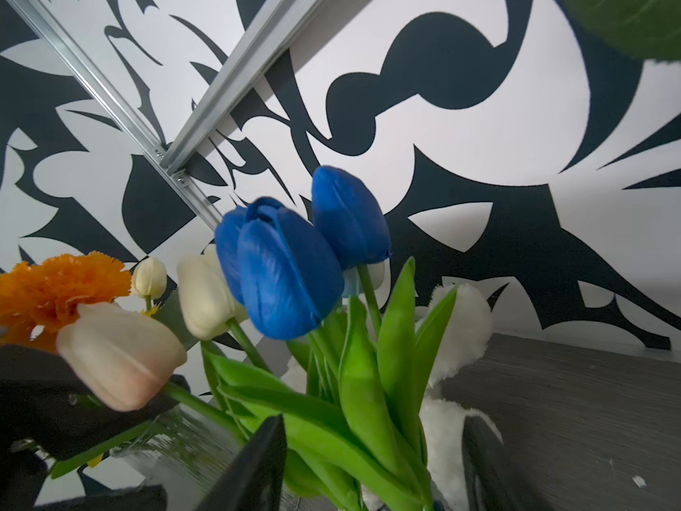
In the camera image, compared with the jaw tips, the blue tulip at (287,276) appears higher.
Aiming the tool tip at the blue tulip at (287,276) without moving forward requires 3 centimeters left and 4 centimeters up.
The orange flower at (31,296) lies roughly 25 centimeters from the fingertips.
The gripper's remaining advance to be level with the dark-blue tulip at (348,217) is 6 centimeters.
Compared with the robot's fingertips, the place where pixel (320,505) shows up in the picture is lower.
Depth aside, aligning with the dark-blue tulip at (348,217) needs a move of 2 centimeters left and 4 centimeters up.
